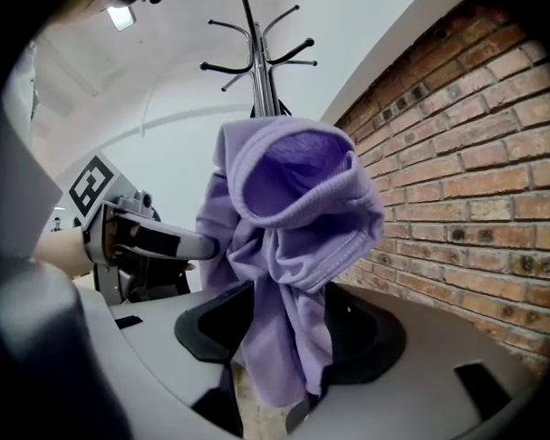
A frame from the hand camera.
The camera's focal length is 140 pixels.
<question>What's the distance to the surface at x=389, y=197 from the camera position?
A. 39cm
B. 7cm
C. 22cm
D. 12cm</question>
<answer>A</answer>
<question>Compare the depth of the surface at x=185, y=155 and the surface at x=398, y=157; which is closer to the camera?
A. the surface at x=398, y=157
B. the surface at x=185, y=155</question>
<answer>A</answer>
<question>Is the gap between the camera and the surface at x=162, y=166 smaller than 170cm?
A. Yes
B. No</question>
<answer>A</answer>
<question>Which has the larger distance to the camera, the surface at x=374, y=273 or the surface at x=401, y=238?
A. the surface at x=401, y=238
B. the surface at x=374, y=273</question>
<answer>B</answer>
